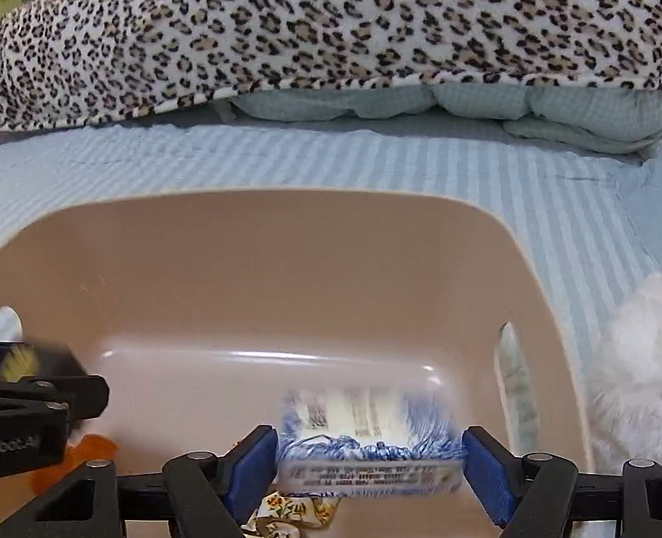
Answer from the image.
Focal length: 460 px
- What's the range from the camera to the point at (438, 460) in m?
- About 0.114 meters
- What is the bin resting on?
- The bin is on a bed with a striped sheet.
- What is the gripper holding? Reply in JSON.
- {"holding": "blue and white item with a printed label"}
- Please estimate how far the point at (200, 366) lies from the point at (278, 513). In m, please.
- About 0.123 meters
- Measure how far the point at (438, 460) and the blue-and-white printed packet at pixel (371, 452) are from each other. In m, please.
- About 0.018 meters
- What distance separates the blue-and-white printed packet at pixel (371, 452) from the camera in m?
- About 0.116 meters
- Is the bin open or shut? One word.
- Open
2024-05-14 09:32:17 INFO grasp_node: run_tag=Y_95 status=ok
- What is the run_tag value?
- The run_tag is Y_95.
